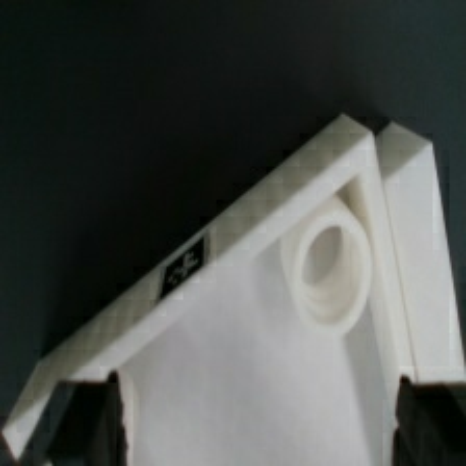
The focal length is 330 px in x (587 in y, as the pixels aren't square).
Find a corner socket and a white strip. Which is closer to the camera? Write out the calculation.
Corner socket: pixel (329, 271), depth ≈ 16.1 cm
White strip: pixel (417, 209), depth ≈ 13.7 cm
Depths: 13.7 < 16.1
Answer: white strip
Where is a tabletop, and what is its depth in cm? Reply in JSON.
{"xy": [146, 132], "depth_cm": 14.9}
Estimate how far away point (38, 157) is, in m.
0.15
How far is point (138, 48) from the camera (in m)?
0.14
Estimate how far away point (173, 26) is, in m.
0.14
